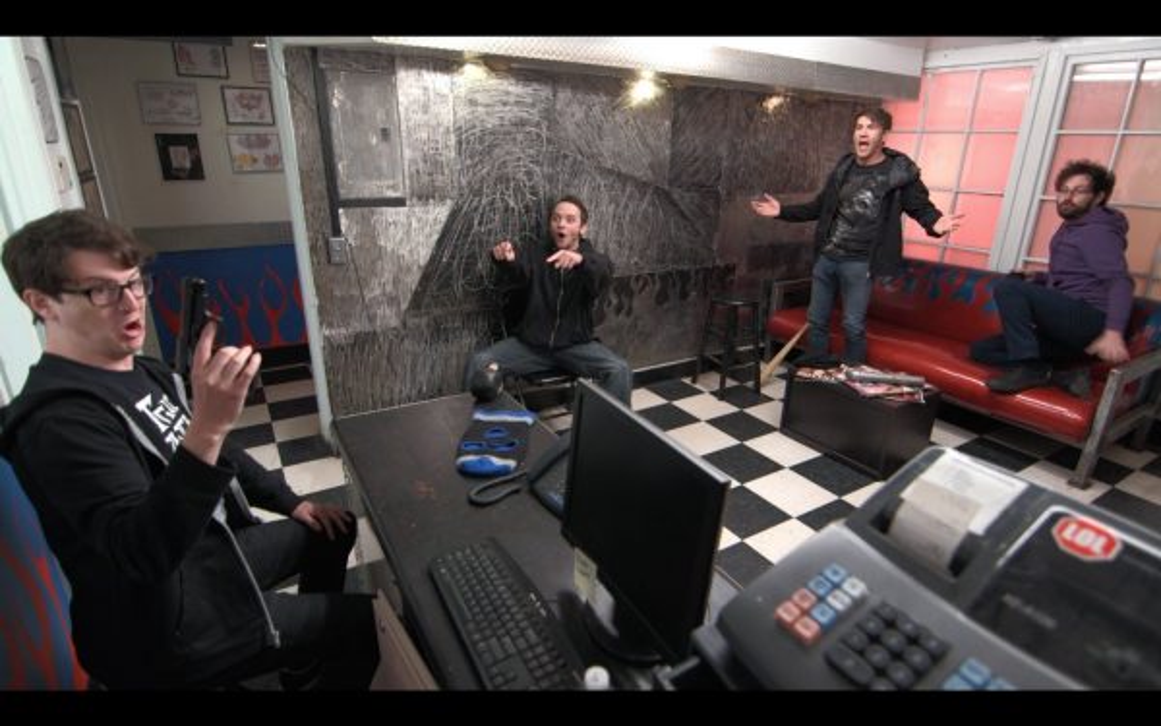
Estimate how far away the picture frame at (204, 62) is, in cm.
366.2
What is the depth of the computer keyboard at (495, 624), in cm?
103.1
